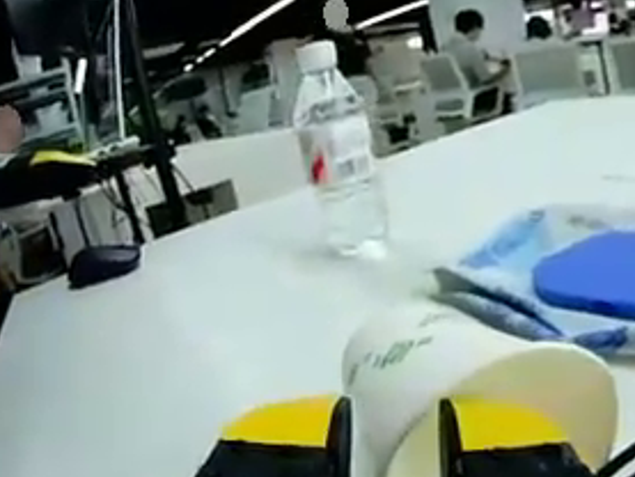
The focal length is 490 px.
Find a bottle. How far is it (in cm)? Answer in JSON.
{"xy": [328, 118], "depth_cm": 38.6}
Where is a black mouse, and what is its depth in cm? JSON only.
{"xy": [95, 264], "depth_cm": 47.7}
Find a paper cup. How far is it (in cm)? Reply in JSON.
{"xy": [420, 356], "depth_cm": 12.5}
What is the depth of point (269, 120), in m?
2.710
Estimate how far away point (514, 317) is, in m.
0.239
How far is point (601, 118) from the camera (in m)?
0.814
